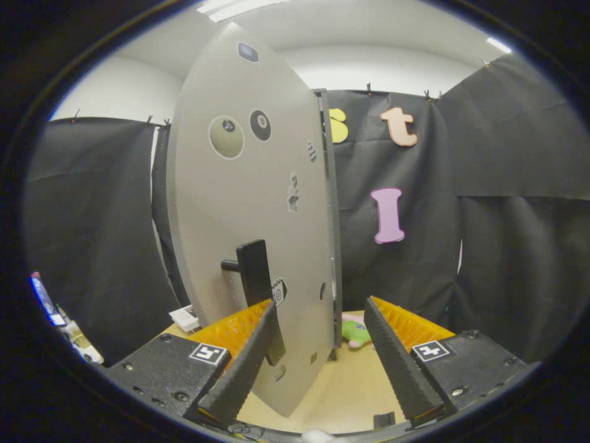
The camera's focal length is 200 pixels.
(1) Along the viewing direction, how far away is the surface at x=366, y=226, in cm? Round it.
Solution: 91
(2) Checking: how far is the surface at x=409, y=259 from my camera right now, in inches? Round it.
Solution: 34
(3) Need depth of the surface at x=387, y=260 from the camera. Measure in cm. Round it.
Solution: 90
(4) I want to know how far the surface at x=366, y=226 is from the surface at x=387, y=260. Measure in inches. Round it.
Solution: 9
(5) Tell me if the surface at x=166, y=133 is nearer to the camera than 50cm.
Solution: no
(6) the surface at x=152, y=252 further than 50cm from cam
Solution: yes
